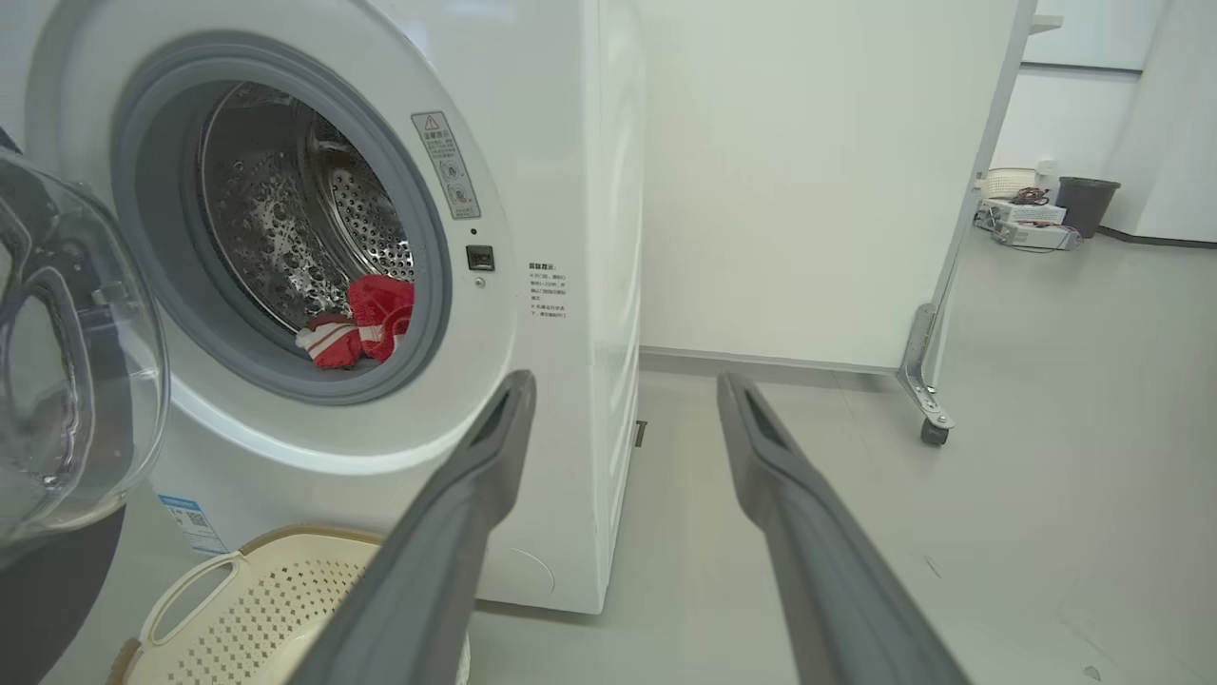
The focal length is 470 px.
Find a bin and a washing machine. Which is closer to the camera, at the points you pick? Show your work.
Bin: pixel (1084, 204), depth ≈ 212.0 cm
Washing machine: pixel (561, 191), depth ≈ 31.2 cm
Comparison: 31.2 < 212.0
Closer to the camera: washing machine
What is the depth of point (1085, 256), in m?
1.922
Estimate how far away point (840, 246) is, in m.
0.845
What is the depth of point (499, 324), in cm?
38.3
